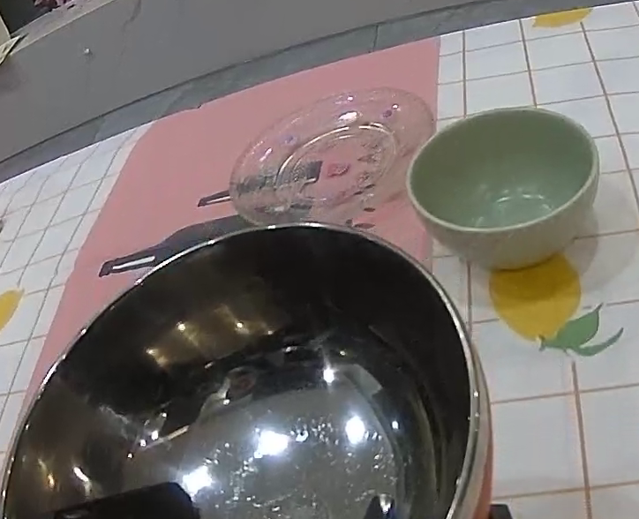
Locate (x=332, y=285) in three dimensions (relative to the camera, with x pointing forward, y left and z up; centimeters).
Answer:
(16.6, -0.3, -0.6)

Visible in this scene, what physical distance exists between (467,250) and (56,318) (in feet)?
1.08

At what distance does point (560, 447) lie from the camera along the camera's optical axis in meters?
0.27

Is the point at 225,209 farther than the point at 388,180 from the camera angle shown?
Yes

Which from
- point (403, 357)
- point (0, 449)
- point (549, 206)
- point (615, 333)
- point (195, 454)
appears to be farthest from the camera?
point (0, 449)

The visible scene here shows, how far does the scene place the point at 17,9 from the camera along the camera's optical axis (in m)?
1.89

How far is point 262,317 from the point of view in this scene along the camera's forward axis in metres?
0.18

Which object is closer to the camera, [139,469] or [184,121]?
[139,469]

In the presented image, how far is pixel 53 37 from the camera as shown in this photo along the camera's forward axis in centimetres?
165.2

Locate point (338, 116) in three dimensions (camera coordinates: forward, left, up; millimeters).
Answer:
(516, -12, 113)

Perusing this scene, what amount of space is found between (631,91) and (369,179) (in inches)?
7.65

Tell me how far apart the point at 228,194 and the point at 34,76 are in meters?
1.54

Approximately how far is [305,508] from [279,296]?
0.06 metres

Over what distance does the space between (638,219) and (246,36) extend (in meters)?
1.44

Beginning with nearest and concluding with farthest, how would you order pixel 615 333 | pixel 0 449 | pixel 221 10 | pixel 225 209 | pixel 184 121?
pixel 615 333
pixel 0 449
pixel 225 209
pixel 184 121
pixel 221 10

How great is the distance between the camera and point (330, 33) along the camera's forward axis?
1588 mm

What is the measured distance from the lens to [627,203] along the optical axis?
13.72 inches

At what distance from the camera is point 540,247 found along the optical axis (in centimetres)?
31.1

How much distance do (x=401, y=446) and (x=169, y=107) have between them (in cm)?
163.4

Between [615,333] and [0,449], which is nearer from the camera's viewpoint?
[615,333]

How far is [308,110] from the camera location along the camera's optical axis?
541mm

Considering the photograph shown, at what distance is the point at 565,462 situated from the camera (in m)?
0.26

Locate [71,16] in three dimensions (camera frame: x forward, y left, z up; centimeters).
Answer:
(166.6, 70.5, 68.5)
